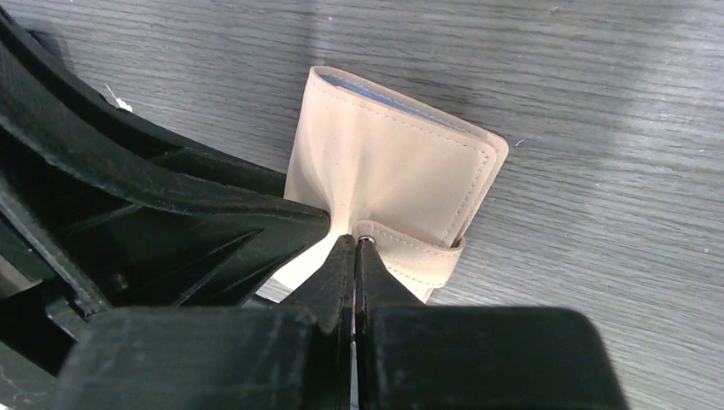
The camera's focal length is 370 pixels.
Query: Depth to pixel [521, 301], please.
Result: Depth: 15.7 centimetres.
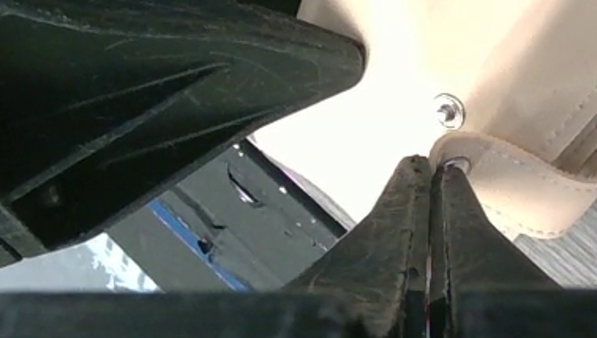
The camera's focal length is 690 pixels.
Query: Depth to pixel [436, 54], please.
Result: Depth: 14.6 centimetres.
